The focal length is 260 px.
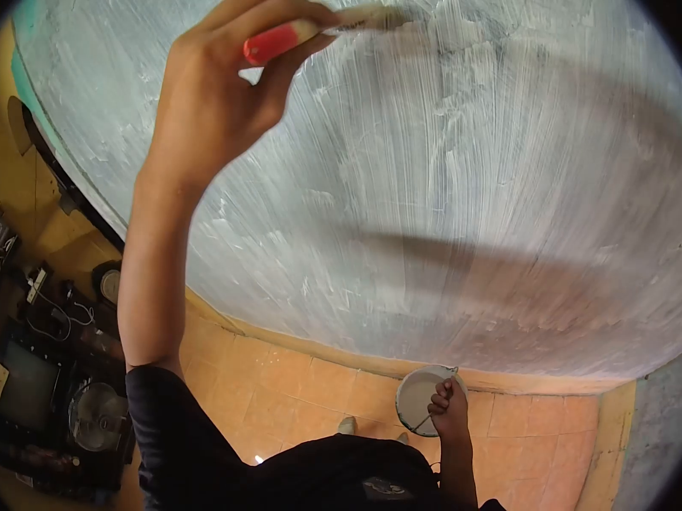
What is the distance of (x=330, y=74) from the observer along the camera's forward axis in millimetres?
250

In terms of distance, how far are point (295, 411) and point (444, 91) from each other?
1633 millimetres

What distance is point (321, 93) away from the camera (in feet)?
0.90

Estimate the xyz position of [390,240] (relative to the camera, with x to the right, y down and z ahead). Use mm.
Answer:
(89, -28, 469)

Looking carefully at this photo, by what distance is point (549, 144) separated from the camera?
0.22 metres

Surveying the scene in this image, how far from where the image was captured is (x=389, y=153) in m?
0.32

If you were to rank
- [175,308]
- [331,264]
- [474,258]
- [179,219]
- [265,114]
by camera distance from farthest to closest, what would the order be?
1. [331,264]
2. [474,258]
3. [175,308]
4. [179,219]
5. [265,114]

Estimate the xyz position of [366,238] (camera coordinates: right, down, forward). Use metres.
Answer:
(0.048, -0.031, 0.488)

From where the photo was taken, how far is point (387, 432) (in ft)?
3.83

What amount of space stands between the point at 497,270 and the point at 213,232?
2.190 ft

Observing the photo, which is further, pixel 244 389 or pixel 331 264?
pixel 244 389

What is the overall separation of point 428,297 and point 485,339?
12.15 inches

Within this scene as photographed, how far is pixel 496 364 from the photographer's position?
85.3 cm

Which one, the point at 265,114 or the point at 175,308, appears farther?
the point at 175,308

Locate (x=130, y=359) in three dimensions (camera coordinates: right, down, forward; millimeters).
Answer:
(-230, 114, 201)

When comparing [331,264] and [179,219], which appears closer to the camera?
[179,219]

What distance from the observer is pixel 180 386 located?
0.23 m

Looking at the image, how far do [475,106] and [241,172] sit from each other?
1.246ft

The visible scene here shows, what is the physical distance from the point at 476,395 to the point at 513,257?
4.643 feet

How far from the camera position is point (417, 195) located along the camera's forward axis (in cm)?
36.8

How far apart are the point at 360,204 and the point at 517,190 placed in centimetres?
24.5

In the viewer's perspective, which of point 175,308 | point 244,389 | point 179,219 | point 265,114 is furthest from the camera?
point 244,389

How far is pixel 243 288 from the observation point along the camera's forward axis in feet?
2.94
